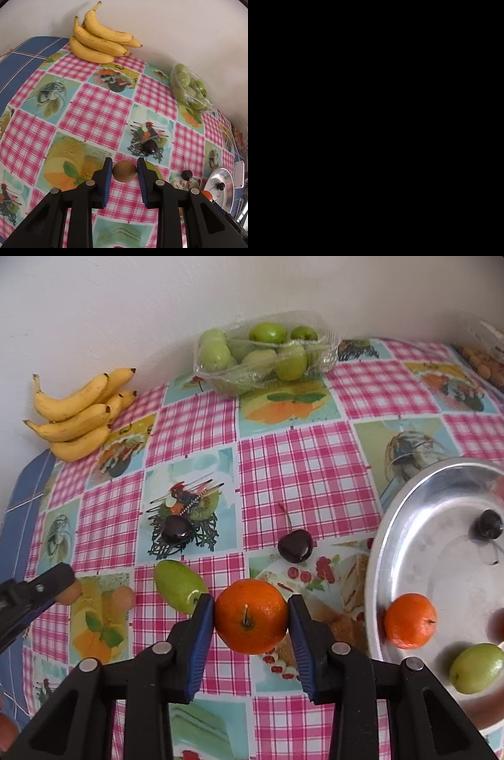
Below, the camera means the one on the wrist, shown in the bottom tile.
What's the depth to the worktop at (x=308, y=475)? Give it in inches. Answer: 9.2
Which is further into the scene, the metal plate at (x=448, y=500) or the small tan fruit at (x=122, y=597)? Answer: small tan fruit
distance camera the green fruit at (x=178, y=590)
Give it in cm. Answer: 18.3
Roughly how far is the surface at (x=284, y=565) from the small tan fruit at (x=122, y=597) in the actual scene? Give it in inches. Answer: 6.2
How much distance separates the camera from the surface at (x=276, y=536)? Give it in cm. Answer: 21.6
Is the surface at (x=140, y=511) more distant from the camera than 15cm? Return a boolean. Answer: true
